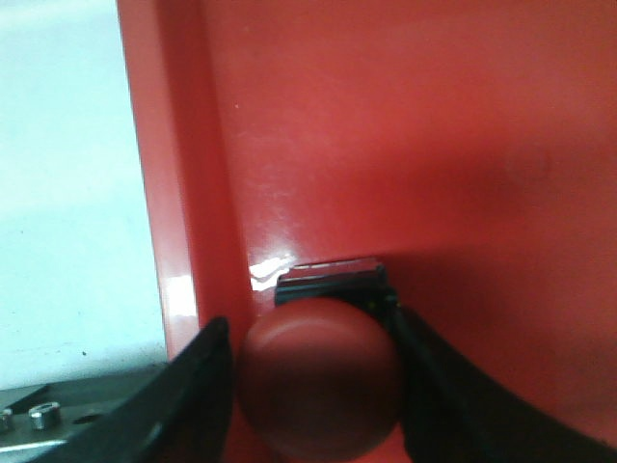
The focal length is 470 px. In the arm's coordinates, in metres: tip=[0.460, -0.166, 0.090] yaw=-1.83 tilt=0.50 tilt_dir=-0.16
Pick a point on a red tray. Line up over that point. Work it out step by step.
Red tray: pixel (434, 137)
Where the gripper would land: (314, 350)
Error right in the picture ≈ 0.042 m
Error up in the picture ≈ 0.066 m
Picture right, in the arm's axes = (cos(yaw), sin(yaw)) = (cos(-1.83), sin(-1.83)) = (-0.256, -0.967)
Picture up, in the arm's axes = (-sin(yaw), cos(yaw)) = (0.967, -0.256)
Move = error right * picture right + error up * picture up = 0.042 * (-0.256, -0.967) + 0.066 * (0.967, -0.256) = (0.053, -0.058) m
New position = tip + move = (0.460, -0.166) + (0.053, -0.058) = (0.513, -0.224) m
Distance to move = sqrt(0.053^2 + (-0.058)^2) = 0.079 m
Lined up to begin with (within 0.02 m)? 0.079 >= 0.02, so no
